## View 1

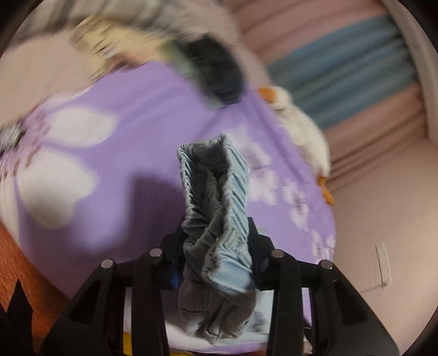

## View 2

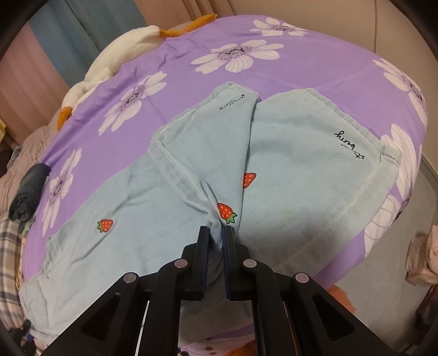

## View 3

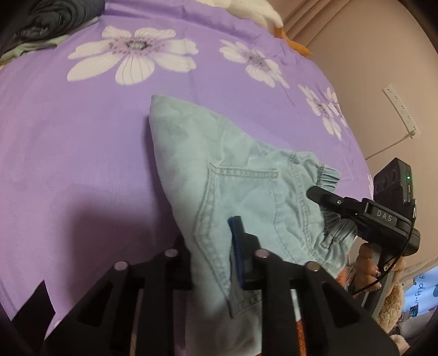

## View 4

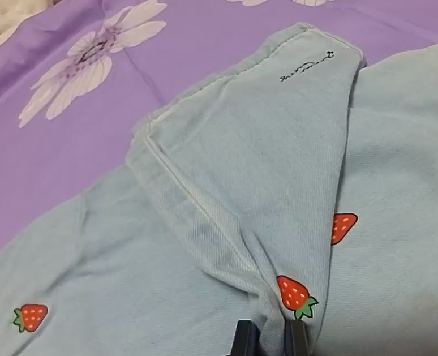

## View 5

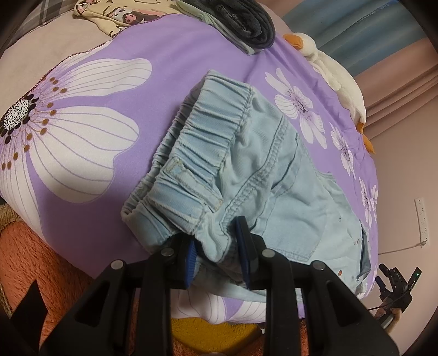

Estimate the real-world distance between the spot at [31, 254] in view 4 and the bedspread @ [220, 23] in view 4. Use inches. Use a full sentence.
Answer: Between the spot at [31, 254] in view 4 and the bedspread @ [220, 23] in view 4, the distance is 9.8 in.
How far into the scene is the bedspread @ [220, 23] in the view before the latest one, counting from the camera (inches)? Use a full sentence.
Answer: Along the camera's viewing axis, the bedspread @ [220, 23] in the view before the latest one is 12.1 in out.
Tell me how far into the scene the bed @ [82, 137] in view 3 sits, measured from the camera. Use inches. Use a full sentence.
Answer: Judging by eye, the bed @ [82, 137] in view 3 is 4.3 in from the camera.
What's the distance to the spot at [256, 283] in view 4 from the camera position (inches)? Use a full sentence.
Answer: Measured from the camera, the spot at [256, 283] in view 4 is 4.6 in away.
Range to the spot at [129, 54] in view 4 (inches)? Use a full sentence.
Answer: The spot at [129, 54] in view 4 has a depth from the camera of 13.7 in.
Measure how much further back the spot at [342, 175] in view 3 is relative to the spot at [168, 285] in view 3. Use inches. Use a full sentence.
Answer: The front-to-back separation from the spot at [168, 285] in view 3 back to the spot at [342, 175] in view 3 is 10.5 in.
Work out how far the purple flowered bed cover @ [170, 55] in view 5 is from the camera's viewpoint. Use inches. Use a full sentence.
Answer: From the lens, the purple flowered bed cover @ [170, 55] in view 5 is about 5.9 in away.
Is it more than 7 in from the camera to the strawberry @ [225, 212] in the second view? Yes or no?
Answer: no
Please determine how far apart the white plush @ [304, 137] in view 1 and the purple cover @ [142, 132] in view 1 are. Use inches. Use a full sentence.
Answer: The Euclidean distance from the white plush @ [304, 137] in view 1 to the purple cover @ [142, 132] in view 1 measures 32.6 in.
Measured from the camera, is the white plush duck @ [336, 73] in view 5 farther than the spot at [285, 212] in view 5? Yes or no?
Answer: yes
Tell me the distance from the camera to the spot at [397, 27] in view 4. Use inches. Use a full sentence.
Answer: Judging by eye, the spot at [397, 27] in view 4 is 8.0 in from the camera.
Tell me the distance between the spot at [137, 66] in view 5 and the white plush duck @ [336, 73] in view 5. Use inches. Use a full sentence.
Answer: The Euclidean distance from the spot at [137, 66] in view 5 to the white plush duck @ [336, 73] in view 5 measures 35.9 in.
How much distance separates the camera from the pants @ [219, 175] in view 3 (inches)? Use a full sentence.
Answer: The pants @ [219, 175] in view 3 has a depth from the camera of 5.1 in.
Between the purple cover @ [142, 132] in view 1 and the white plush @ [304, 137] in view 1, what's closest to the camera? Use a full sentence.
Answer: Of the purple cover @ [142, 132] in view 1 and the white plush @ [304, 137] in view 1, the shallower in depth is the purple cover.
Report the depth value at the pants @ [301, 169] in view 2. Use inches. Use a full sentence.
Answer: The pants @ [301, 169] in view 2 sits 4.8 in from the camera.
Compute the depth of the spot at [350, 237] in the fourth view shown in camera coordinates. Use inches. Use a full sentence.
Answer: The spot at [350, 237] in the fourth view shown appears at a camera distance of 4.7 in.
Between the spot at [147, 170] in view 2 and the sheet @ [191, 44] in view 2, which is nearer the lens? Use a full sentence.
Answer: Of the sheet @ [191, 44] in view 2 and the spot at [147, 170] in view 2, the lower depth value goes to the spot at [147, 170] in view 2.
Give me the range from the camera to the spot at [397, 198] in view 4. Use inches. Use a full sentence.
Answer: The depth of the spot at [397, 198] in view 4 is 4.8 in.
